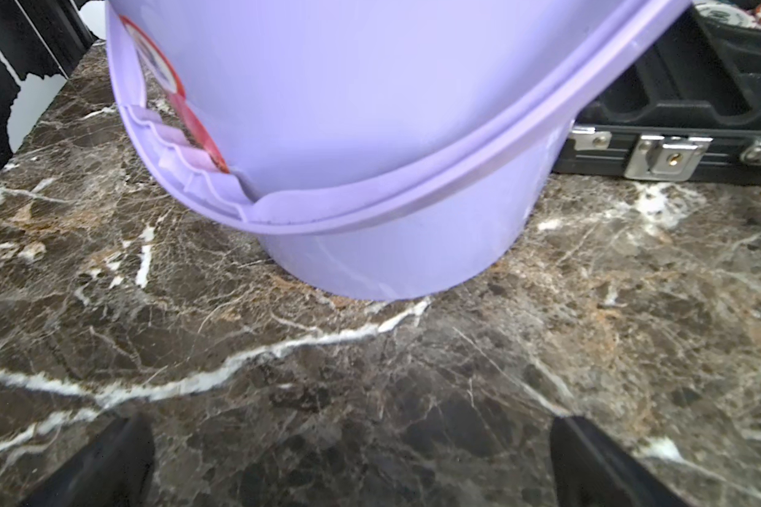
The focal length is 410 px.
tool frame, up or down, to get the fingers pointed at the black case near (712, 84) Up.
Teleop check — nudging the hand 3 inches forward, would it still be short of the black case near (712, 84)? Yes.
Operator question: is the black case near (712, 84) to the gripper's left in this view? No.
